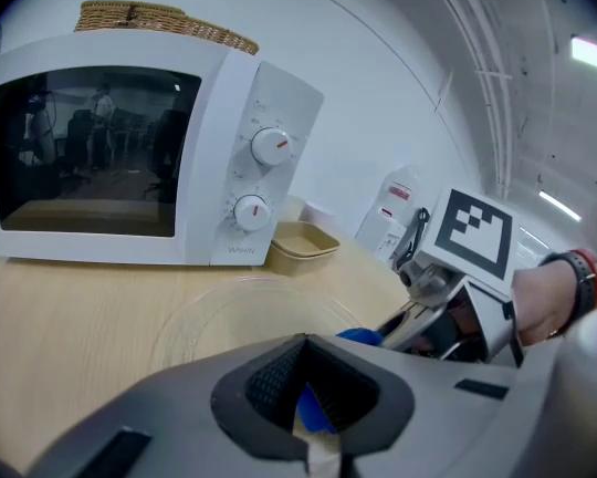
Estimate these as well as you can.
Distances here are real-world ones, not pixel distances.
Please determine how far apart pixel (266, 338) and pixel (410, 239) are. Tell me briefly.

They're about 2.540 m apart.

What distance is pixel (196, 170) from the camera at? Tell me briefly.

Around 0.131 m.

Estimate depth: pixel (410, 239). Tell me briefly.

Looks like 2.108 m.

